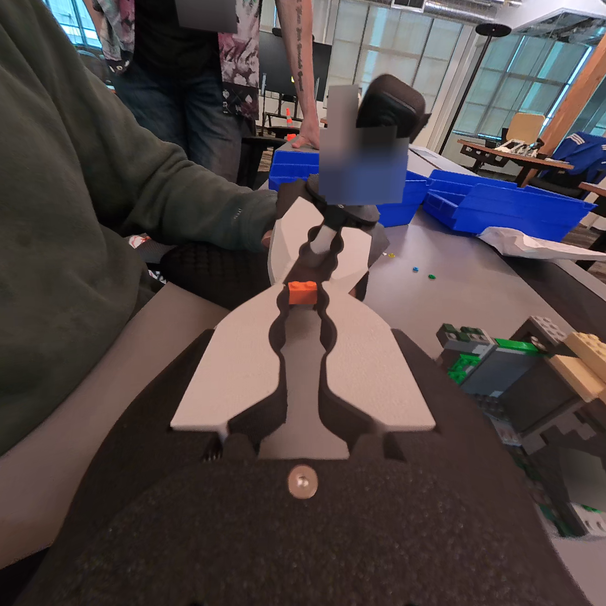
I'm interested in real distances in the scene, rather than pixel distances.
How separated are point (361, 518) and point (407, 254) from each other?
0.489 metres

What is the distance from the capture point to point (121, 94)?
0.762 m

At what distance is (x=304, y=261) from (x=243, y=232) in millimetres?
140

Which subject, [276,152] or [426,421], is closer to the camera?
[426,421]

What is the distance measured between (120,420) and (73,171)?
283 mm

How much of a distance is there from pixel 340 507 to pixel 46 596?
4.8 centimetres

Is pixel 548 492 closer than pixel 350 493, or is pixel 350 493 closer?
pixel 350 493

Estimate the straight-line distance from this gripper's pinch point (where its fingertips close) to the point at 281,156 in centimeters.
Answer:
50.6

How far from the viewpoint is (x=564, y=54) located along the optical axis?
16.108 feet

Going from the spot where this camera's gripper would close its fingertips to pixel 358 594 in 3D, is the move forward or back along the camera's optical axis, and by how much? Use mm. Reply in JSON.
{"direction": "back", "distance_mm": 107}

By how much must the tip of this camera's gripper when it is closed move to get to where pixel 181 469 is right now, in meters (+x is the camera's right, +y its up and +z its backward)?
(-0.026, -0.045, 0.089)

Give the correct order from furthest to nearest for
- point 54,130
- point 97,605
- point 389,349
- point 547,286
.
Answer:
point 547,286
point 54,130
point 389,349
point 97,605

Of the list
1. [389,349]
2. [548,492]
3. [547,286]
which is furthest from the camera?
[547,286]

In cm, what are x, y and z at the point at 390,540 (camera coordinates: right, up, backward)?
(1.5, -4.0, -4.2)

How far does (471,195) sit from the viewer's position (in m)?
0.535

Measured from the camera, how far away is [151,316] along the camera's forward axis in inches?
10.33

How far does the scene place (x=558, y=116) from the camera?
322.9cm

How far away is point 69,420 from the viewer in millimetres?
177

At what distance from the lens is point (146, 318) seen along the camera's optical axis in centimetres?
25.9

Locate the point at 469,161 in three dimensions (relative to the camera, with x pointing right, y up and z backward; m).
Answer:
(3.260, 2.777, -4.987)

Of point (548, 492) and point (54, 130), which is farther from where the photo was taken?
point (54, 130)

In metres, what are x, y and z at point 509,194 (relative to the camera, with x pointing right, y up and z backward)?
(0.431, 0.226, -0.530)

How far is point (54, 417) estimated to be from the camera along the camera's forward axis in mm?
177

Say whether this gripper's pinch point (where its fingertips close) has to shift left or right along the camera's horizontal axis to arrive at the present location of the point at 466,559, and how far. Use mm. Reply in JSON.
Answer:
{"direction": "right", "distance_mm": 26}

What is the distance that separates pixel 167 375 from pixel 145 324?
0.693 ft

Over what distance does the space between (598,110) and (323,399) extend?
6.770 m

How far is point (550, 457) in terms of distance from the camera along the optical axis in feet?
0.609
